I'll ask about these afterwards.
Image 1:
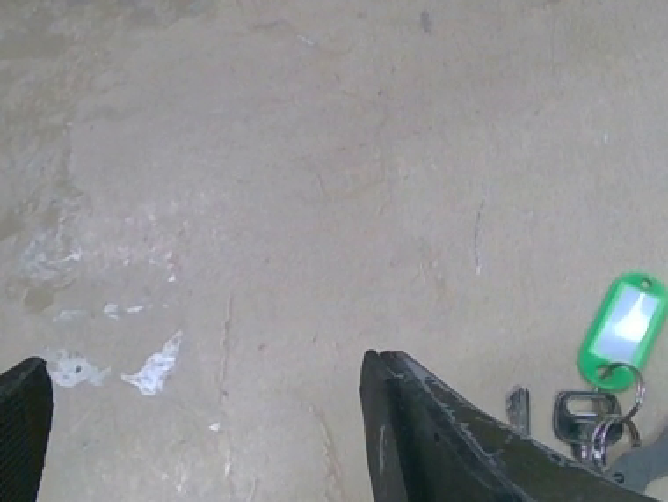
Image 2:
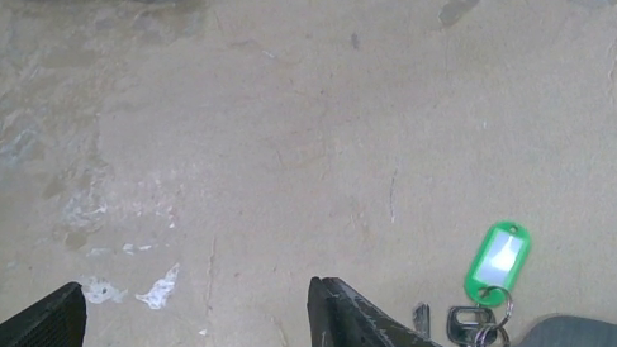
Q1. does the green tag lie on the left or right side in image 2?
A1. Right.

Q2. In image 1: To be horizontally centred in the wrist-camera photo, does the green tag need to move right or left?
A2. Left.

